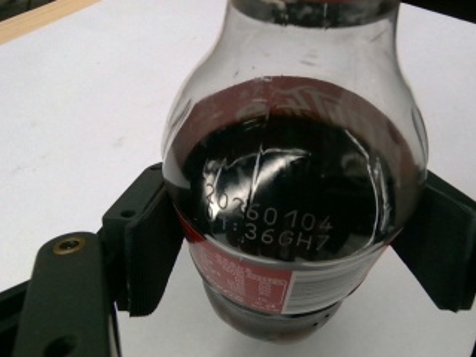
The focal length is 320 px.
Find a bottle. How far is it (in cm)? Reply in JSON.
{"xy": [293, 148], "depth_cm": 6.7}
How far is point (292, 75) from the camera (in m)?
0.066
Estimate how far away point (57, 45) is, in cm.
34.8
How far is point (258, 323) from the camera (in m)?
0.095
